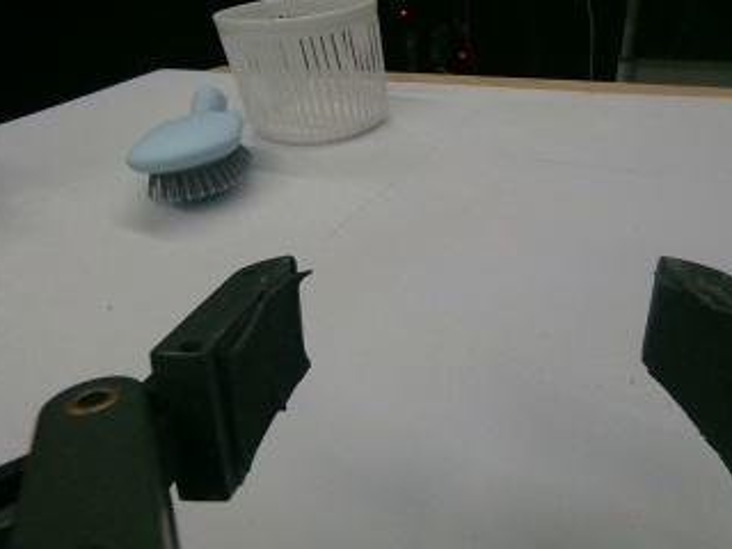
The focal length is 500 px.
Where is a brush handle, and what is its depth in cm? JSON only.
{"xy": [207, 97], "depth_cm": 43.9}
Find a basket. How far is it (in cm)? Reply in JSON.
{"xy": [300, 44], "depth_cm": 34.8}
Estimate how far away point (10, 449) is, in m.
0.18
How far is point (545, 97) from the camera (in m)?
0.44
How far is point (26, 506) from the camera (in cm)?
4.6
